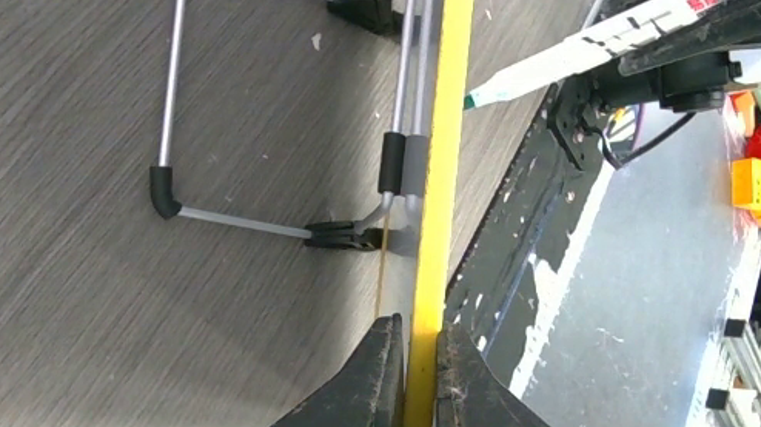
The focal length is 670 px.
Left/right offset of the white marker near (x=635, y=26) with respect to the end effector, in meters?
0.058 m to the right
would 0.1 m of forward travel leave the gripper short of the white marker near (x=635, y=26)
(yes/no)
no
